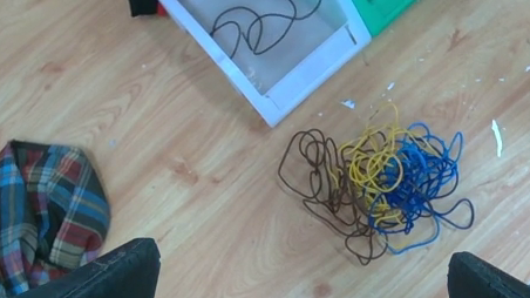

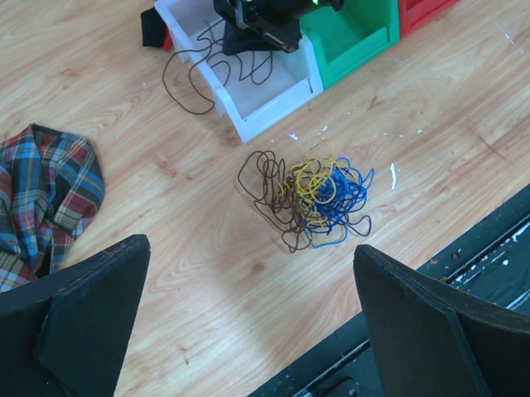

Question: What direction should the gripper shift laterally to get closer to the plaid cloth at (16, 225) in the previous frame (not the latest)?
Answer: left

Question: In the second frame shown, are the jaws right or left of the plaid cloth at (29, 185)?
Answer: right

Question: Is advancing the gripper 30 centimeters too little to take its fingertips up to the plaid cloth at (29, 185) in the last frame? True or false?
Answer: False

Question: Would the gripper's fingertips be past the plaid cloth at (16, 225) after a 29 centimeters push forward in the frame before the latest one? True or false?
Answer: True

